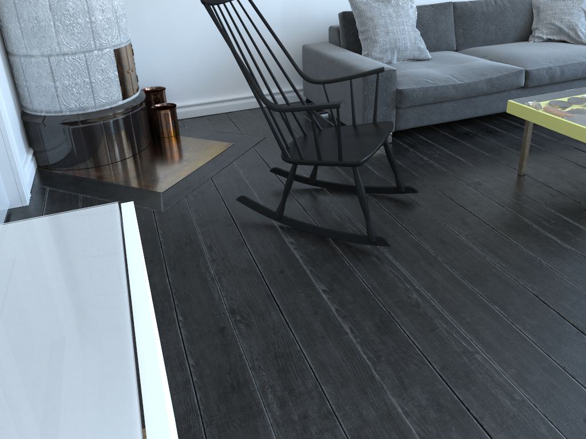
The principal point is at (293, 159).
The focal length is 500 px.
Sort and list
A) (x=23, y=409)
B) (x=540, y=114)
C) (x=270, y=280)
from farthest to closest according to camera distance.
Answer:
(x=23, y=409)
(x=540, y=114)
(x=270, y=280)

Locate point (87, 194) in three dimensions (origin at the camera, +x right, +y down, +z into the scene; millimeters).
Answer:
(-1102, 188, 2700)

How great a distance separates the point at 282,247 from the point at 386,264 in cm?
44

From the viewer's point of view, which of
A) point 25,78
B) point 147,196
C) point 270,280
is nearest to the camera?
point 270,280

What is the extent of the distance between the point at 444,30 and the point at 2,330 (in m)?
8.59

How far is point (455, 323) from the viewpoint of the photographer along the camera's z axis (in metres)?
1.68

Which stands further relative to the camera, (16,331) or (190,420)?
(16,331)

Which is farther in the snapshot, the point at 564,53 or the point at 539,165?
the point at 564,53

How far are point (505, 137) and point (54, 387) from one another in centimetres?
839

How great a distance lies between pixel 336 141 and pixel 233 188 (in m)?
0.71

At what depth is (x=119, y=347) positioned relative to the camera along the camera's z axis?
351 inches

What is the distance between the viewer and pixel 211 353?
1607 mm

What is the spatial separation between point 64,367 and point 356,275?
27.5ft

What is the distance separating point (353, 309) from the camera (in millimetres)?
1771

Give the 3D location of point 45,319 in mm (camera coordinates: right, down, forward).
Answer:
(-4333, 2800, 8821)

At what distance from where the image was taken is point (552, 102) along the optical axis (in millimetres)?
10012

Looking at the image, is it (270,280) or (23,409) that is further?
(23,409)

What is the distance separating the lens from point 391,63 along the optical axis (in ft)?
11.4

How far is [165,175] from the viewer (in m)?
2.87

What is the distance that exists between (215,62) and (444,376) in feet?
9.36

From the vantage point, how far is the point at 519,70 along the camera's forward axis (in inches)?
129

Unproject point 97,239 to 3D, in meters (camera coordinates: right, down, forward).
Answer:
(-3.72, 1.52, 9.58)

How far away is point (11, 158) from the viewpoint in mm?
2500
